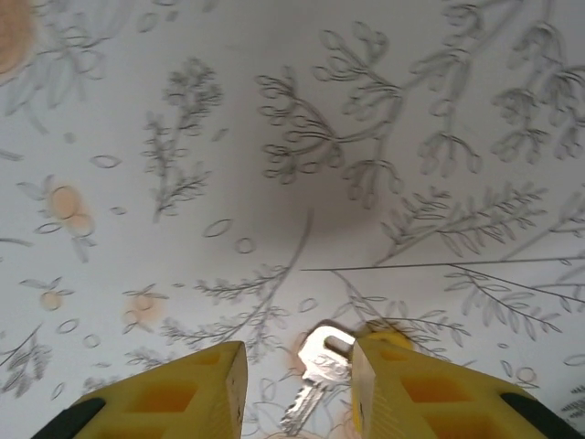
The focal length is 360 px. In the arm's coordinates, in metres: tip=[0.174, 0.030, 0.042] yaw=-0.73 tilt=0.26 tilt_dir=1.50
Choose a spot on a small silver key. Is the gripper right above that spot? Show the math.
Small silver key: at (314, 369)
Where the gripper would land: (313, 299)
Offset right in the image ≈ 0.001 m
Offset up in the image ≈ -0.029 m
Image right, in the arm's axes = (cos(yaw), sin(yaw)) = (cos(-0.73), sin(-0.73)) = (0.745, -0.667)
Image up, in the arm's axes = (-sin(yaw), cos(yaw)) = (0.667, 0.745)
Move = offset right × image right + offset up × image up = 0.001 × (0.745, -0.667) + (-0.029) × (0.667, 0.745) = (-0.019, -0.022) m
Target = tip + move = (0.174, 0.030) + (-0.019, -0.022) = (0.155, 0.008) m
Distance to move = √((-0.019)² + (-0.022)²) = 0.029 m
Lined up (within 0.02 m)? 0.029 ≥ 0.02, so no
